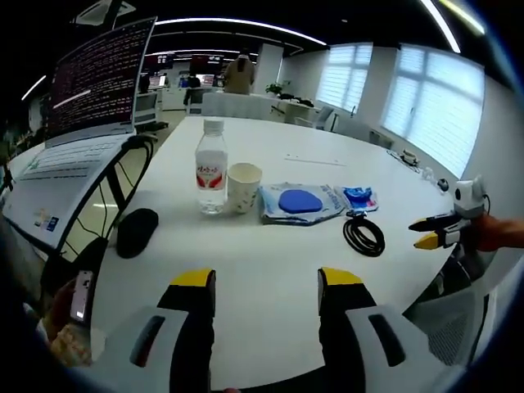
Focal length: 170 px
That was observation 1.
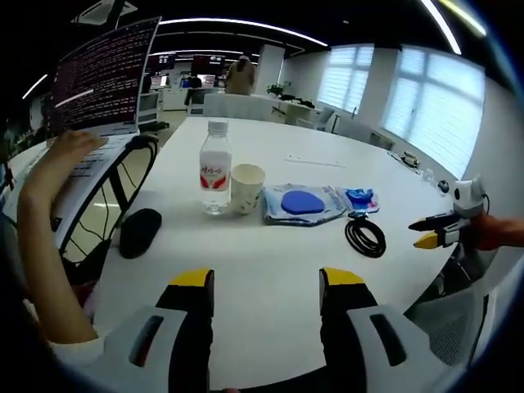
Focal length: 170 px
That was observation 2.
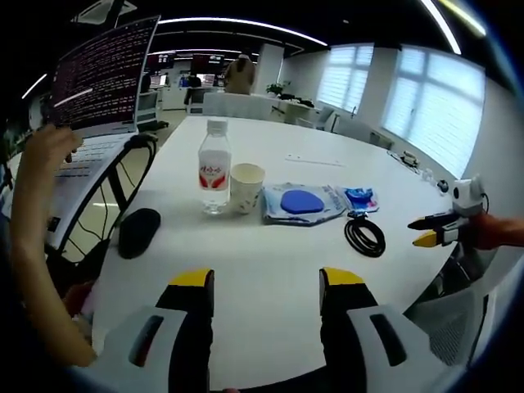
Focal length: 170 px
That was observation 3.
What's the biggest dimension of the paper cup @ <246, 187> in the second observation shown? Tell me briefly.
Roughly 9.7 cm at its longest.
